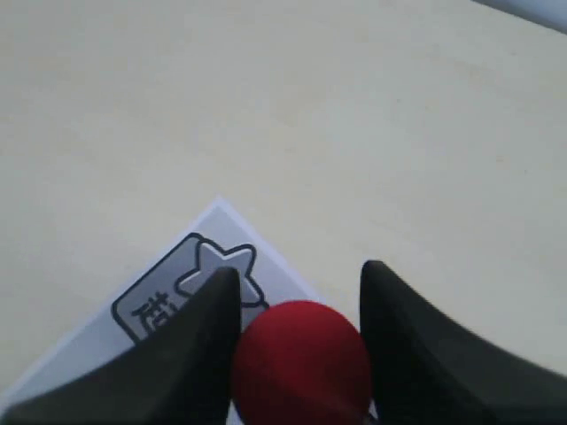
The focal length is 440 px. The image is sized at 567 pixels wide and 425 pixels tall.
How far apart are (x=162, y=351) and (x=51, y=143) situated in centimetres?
17.8

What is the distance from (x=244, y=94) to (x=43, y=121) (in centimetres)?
10.1

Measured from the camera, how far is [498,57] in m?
0.241

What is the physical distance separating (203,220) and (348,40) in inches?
5.01

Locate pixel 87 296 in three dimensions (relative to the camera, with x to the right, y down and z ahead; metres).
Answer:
(-0.086, 0.044, 0.193)

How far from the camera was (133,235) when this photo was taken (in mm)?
203

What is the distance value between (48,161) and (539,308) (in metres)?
0.238

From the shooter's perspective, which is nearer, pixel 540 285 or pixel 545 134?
pixel 540 285

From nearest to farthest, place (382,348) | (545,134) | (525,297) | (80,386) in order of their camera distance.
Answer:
(80,386) → (382,348) → (525,297) → (545,134)

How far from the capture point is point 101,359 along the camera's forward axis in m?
0.185

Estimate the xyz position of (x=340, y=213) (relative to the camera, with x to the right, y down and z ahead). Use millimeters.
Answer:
(28, 9, 209)

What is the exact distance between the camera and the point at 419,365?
71 millimetres

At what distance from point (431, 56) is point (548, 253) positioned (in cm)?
11.7

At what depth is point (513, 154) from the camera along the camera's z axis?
0.222 meters

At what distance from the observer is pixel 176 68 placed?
232mm

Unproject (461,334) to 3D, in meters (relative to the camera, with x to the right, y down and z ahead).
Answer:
(0.032, 0.025, 0.078)

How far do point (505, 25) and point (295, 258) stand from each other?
180 mm

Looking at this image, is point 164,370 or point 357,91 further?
point 357,91

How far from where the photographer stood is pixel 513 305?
0.197m

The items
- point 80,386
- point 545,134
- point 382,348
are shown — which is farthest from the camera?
point 545,134

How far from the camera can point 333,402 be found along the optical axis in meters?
0.090

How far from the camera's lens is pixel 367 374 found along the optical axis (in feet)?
0.311

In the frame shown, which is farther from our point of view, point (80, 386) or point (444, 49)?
point (444, 49)
